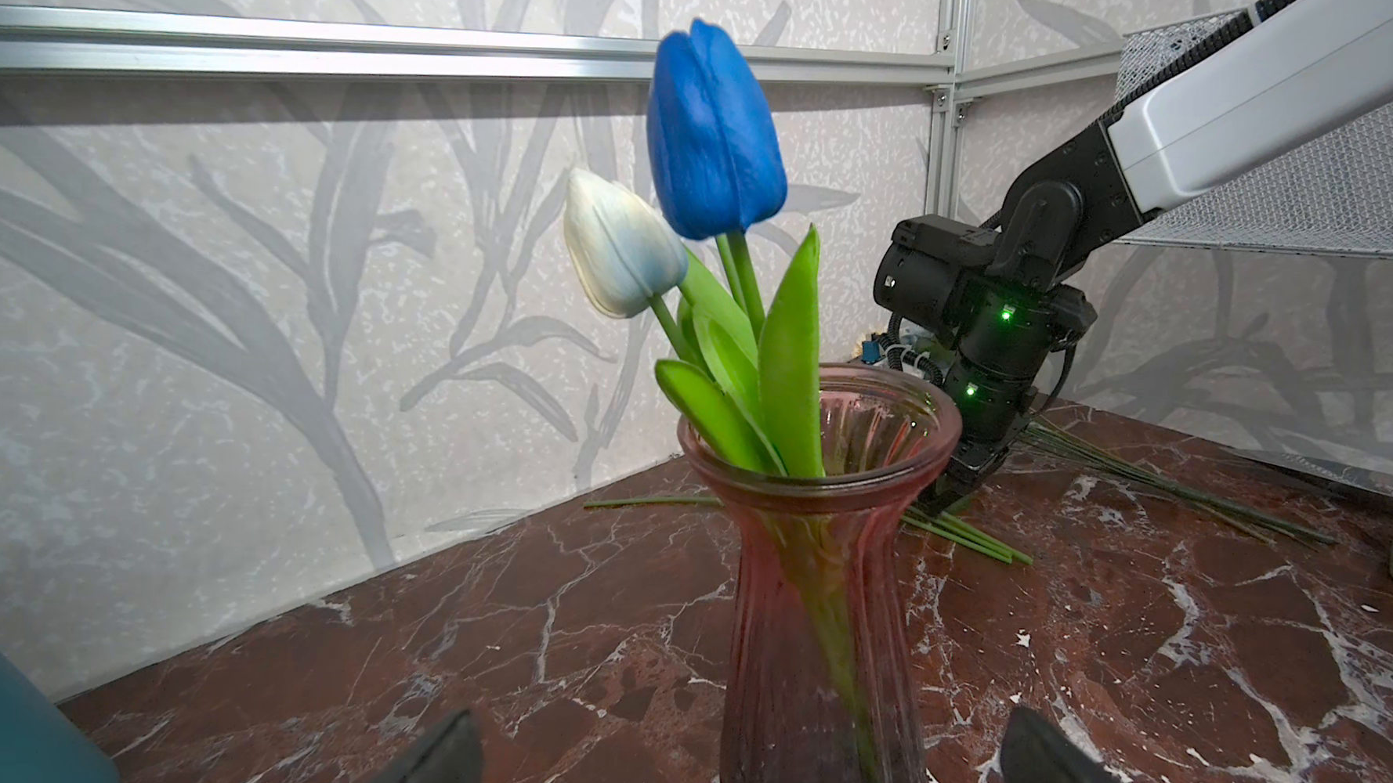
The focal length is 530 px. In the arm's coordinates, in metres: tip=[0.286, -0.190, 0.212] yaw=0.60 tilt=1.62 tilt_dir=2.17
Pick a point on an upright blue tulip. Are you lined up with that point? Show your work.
Upright blue tulip: at (714, 133)
Where the gripper would land, going straight down: below the image
Offset right in the image ~ 0.003 m
Offset up in the image ~ 0.055 m
Image right, in the arm's axes = (cos(yaw), sin(yaw)) = (cos(0.60), sin(0.60)) = (0.825, 0.565)
Image up, in the arm's axes = (-sin(yaw), cos(yaw)) = (-0.565, 0.825)
Move = offset right * image right + offset up * image up = 0.003 * (0.825, 0.565) + 0.055 * (-0.565, 0.825) = (-0.029, 0.047) m
Goal = tip + move = (0.286, -0.190) + (-0.029, 0.047) = (0.257, -0.143) m
Distance to move = sqrt((-0.029)**2 + 0.047**2) = 0.055 m
Lined up (within 0.02 m)? 0.055 >= 0.02, so no
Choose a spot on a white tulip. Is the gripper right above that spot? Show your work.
White tulip: at (620, 247)
Where the gripper would land, going straight down: below the image
Offset right in the image ~ -0.031 m
Offset up in the image ~ 0.106 m
Image right, in the arm's axes = (cos(yaw), sin(yaw)) = (cos(0.60), sin(0.60)) = (0.825, 0.565)
Image up, in the arm's axes = (-sin(yaw), cos(yaw)) = (-0.565, 0.825)
Move = offset right * image right + offset up * image up = -0.031 * (0.825, 0.565) + 0.106 * (-0.565, 0.825) = (-0.085, 0.070) m
Goal = tip + move = (0.286, -0.190) + (-0.085, 0.070) = (0.201, -0.120) m
Distance to move = sqrt((-0.085)**2 + 0.070**2) = 0.110 m
Lined up (within 0.02 m)? 0.110 >= 0.02, so no
